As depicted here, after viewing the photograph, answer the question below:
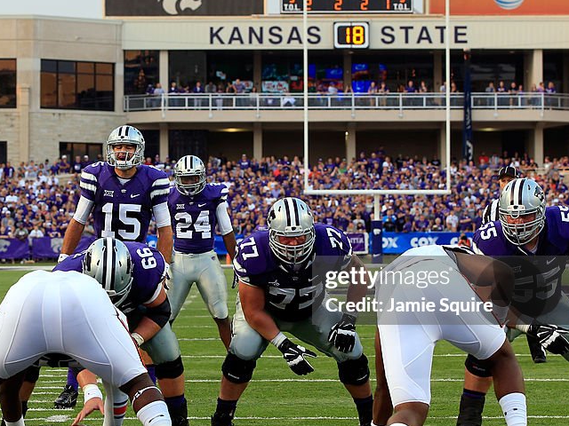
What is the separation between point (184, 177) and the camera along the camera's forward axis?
2187cm

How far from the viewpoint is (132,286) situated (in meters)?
13.3

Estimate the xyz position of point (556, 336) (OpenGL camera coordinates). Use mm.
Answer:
(1634, -744, -13584)

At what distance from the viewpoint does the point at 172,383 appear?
14.1 metres

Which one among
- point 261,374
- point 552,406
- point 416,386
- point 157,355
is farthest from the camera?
point 261,374

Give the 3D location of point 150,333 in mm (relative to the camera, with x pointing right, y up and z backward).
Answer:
(-810, -729, -13634)

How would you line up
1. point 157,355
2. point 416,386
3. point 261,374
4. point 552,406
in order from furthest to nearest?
point 261,374
point 552,406
point 157,355
point 416,386

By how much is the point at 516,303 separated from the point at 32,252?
49.5m

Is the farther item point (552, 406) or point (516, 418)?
point (552, 406)

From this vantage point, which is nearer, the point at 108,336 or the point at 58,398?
the point at 108,336

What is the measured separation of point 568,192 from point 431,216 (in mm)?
8425

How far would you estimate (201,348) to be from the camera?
24678mm

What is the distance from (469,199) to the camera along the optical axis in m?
69.2

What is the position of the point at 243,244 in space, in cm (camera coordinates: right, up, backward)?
(-26, -20, -1410)

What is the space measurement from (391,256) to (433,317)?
49.4 metres

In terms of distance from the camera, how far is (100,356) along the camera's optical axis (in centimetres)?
1140

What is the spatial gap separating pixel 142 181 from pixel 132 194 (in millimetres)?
145

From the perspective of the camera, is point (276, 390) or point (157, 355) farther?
point (276, 390)

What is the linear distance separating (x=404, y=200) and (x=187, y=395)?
50586 mm

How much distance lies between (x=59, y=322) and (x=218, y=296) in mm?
9741

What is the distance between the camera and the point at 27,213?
68.6 meters

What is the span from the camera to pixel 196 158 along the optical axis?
74.5 ft

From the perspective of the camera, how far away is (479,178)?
7350 cm
